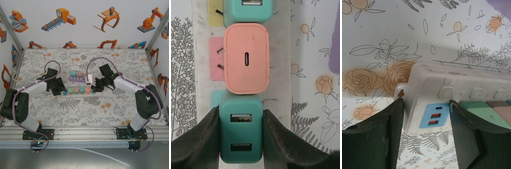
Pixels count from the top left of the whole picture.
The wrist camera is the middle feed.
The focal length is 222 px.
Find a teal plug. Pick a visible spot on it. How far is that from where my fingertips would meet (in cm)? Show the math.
Where the fingertips would meet: pixel (241, 114), depth ≈ 14.9 cm
Teal plug: pixel (240, 131), depth ≈ 13.1 cm
Ahead = object depth - fingertip depth = 13.1 - 14.9 = -1.8 cm
Right of the fingertips ≈ 0.0 cm
Down from the fingertips ≈ 0.8 cm
Distance = √(ahead² + right² + down²) = √((-1.8)² + 0.0² + 0.8²) = 2.0 cm
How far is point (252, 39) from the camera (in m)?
0.131
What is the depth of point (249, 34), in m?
0.131
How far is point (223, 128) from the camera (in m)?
0.131
